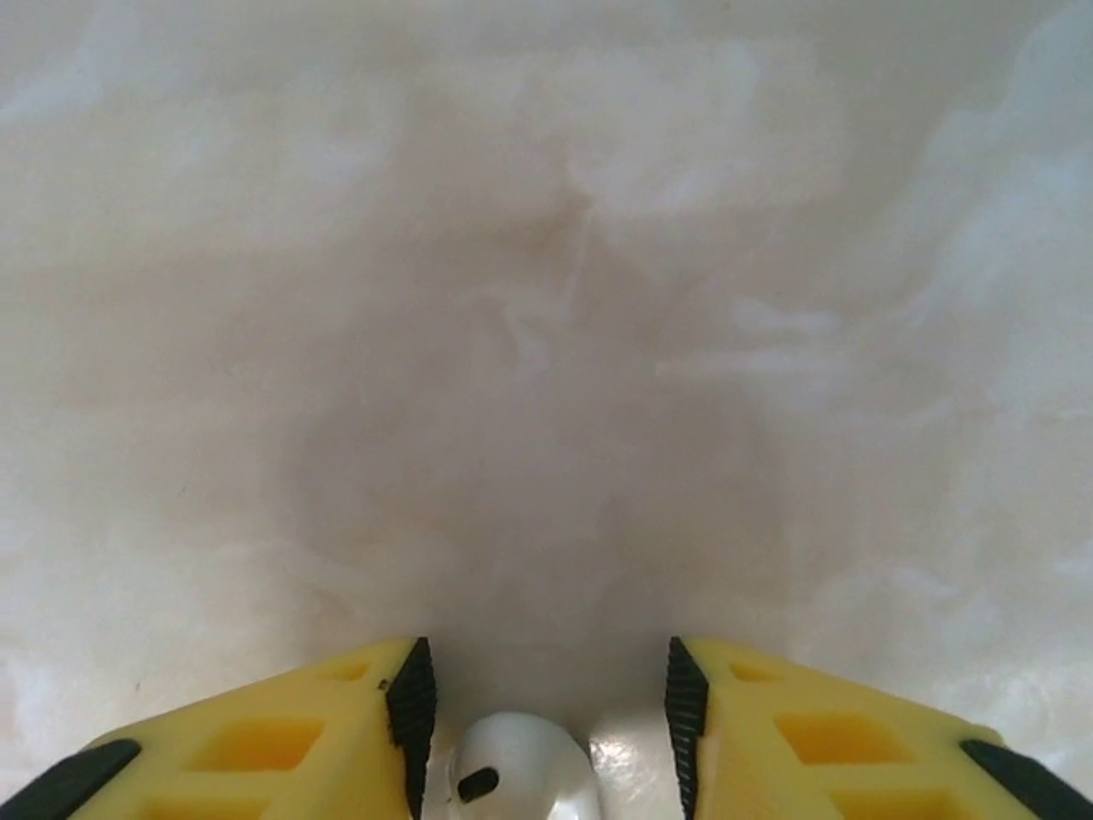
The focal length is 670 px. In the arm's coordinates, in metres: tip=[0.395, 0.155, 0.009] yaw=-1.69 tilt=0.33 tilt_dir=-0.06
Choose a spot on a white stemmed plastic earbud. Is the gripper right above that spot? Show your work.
White stemmed plastic earbud: pixel (518, 767)
Spot straight below the gripper: (551, 668)
Error right in the picture ≈ -0.004 m
Error up in the picture ≈ -0.009 m
Picture right, in the arm's axes = (cos(yaw), sin(yaw)) = (cos(-1.69), sin(-1.69)) = (-0.119, -0.993)
Picture up, in the arm's axes = (-sin(yaw), cos(yaw)) = (0.993, -0.119)
Move = error right × picture right + error up × picture up = -0.004 × (-0.119, -0.993) + (-0.009) × (0.993, -0.119) = (-0.008, 0.005) m
Goal = tip + move = (0.395, 0.155) + (-0.008, 0.005) = (0.387, 0.160) m
Distance to move = √((-0.008)² + 0.005²) = 0.009 m
Lined up (within 0.02 m)? 0.009 < 0.02, so yes
